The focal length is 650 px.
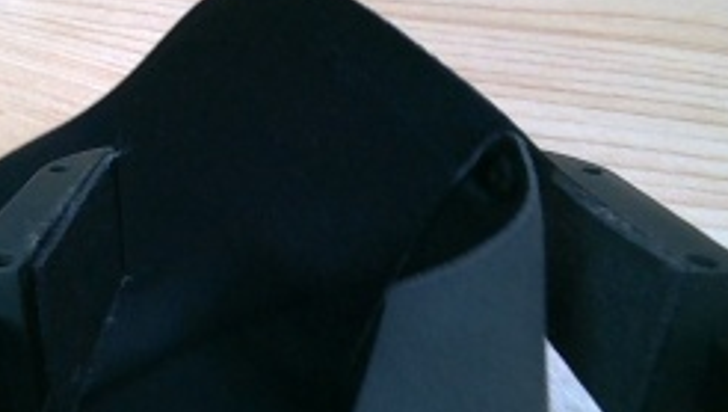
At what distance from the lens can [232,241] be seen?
0.521ft

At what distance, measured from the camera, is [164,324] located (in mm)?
144

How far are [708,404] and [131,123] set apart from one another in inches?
6.05

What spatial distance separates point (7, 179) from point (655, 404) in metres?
0.169

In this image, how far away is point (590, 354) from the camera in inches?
3.41

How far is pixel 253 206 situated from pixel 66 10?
0.120 m

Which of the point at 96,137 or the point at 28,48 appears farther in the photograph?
the point at 28,48

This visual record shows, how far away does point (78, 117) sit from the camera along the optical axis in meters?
0.185

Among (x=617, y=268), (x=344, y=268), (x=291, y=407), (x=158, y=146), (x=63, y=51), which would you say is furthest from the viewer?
(x=63, y=51)

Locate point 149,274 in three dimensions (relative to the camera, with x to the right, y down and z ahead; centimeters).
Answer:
(-5.3, 1.7, 15.5)

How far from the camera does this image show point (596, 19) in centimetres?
18.7

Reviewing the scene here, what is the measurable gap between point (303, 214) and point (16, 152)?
94mm

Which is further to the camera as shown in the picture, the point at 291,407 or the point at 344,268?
the point at 344,268

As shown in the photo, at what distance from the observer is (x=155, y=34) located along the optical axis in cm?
20.5

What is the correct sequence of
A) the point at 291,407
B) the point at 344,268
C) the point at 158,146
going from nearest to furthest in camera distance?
the point at 291,407, the point at 344,268, the point at 158,146

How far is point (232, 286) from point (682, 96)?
121mm

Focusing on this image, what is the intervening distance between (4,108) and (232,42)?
8.1 cm

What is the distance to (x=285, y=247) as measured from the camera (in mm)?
155

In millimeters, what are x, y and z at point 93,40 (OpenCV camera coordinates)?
(-93, -57, 208)

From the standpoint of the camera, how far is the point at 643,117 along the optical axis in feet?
0.558

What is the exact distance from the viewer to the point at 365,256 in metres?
0.149

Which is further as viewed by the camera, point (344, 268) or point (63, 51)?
point (63, 51)

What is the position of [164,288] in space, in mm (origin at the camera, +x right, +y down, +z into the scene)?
(-48, 20, 151)
